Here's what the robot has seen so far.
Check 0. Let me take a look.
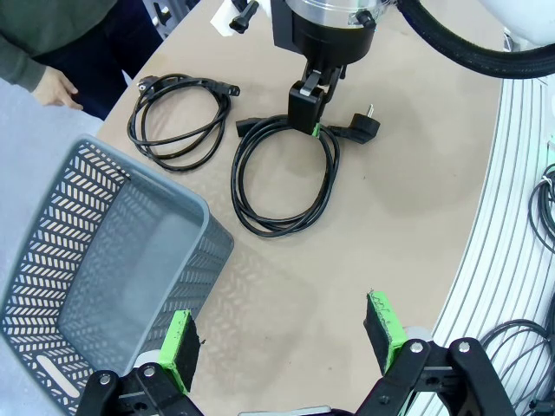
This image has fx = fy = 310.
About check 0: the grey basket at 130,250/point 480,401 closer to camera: point 480,401
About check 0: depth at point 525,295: 450 millimeters
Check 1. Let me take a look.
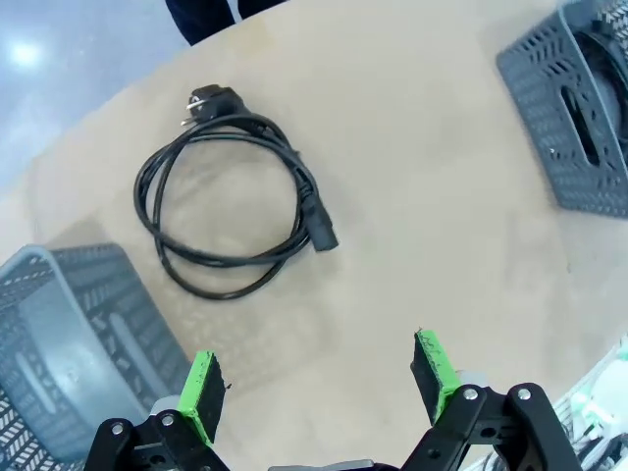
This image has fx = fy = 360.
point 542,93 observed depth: 281 millimeters
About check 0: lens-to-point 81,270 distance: 414 millimeters
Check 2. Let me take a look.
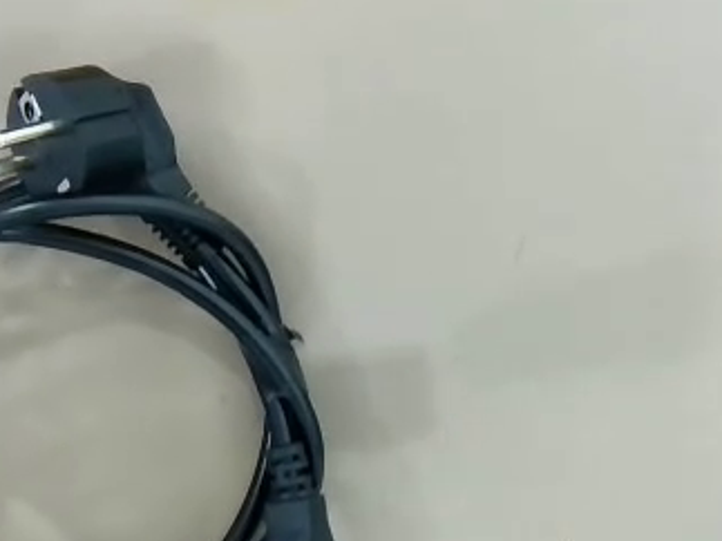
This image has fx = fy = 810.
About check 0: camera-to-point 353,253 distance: 375 millimeters
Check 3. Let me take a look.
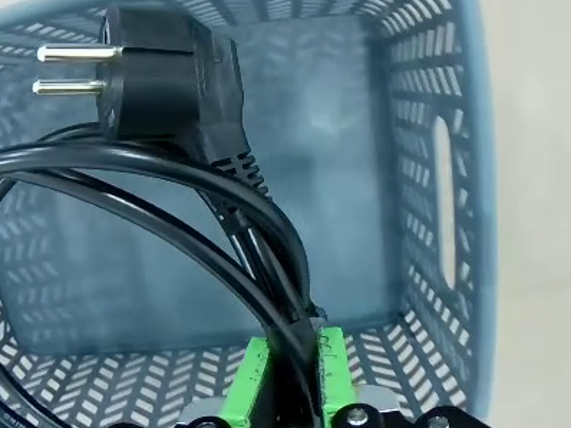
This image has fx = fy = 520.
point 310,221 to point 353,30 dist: 120 millimeters
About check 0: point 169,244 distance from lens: 406 millimeters
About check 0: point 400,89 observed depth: 422 millimeters
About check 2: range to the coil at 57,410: 229 millimeters
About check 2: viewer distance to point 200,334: 237 millimeters
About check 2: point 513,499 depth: 262 millimeters
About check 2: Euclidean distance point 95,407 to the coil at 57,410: 12 millimeters
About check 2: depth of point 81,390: 230 millimeters
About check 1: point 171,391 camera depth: 252 millimeters
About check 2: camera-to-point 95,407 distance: 231 millimeters
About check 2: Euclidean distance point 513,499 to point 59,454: 149 millimeters
